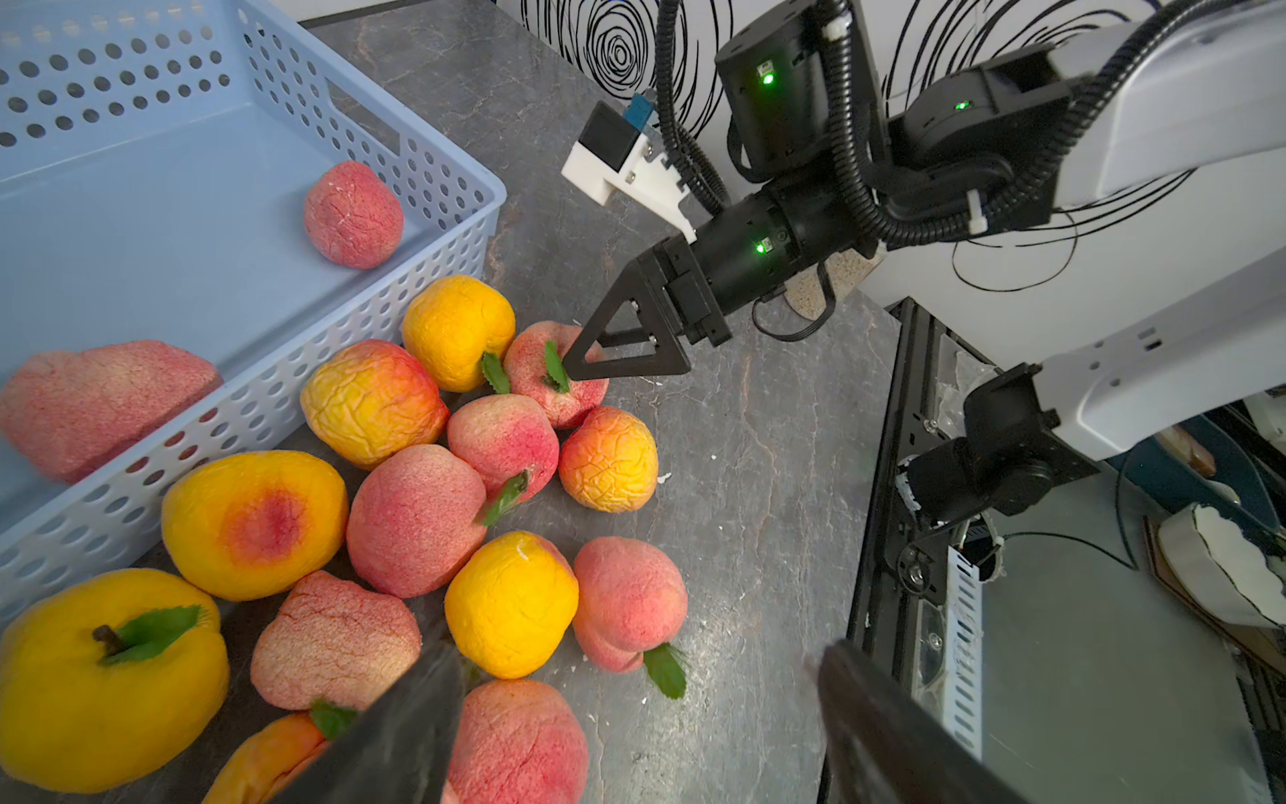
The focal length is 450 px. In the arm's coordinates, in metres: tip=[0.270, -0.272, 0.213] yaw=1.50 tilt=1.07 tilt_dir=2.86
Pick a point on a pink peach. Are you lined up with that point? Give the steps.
Pink peach: at (519, 738)
Spot straight below the gripper: (522, 689)
Gap right in the image ≈ -0.002 m
Gap up in the image ≈ -0.018 m
Image right, in the arm's axes = (cos(yaw), sin(yaw)) = (cos(1.50), sin(1.50)) = (0.071, 0.997)
Image up, in the arm's axes = (-sin(yaw), cos(yaw)) = (-0.997, 0.071)
Move = gap right * image right + gap up * image up = -0.002 * (0.071, 0.997) + (-0.018) * (-0.997, 0.071) = (0.018, -0.003) m
Goal = tip + move = (0.270, -0.272) + (0.018, -0.003) = (0.288, -0.275) m
Length of the move = sqrt(0.018^2 + (-0.003)^2) = 0.018 m
Lined up (within 0.02 m)? 0.018 < 0.02, so yes
